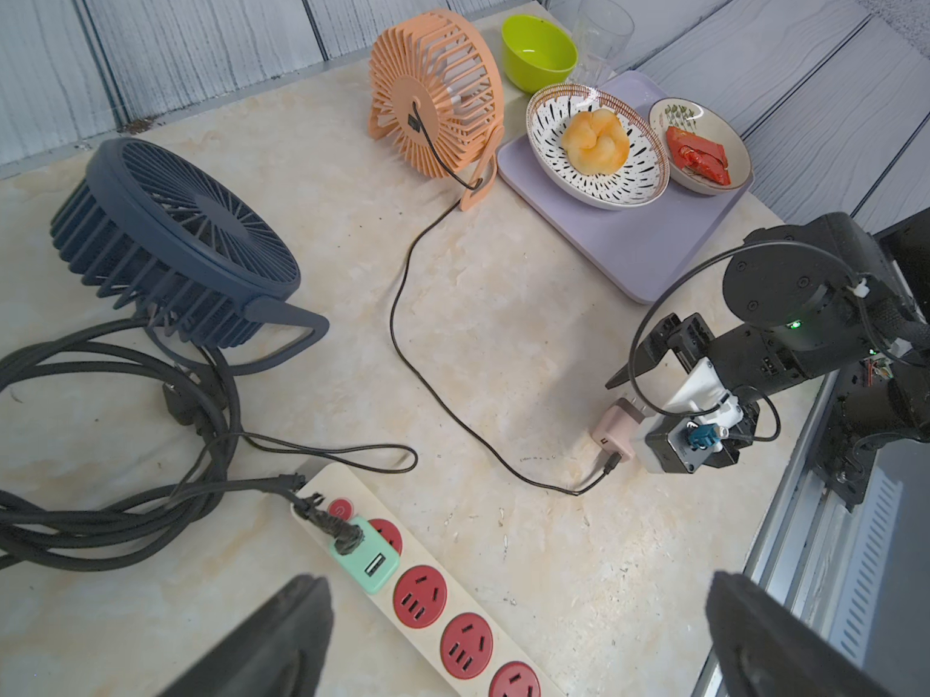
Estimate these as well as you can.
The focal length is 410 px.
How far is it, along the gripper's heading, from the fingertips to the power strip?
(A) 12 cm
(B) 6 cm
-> (A)
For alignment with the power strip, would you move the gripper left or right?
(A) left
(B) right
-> (A)
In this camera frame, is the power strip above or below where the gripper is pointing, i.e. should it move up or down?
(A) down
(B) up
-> (A)
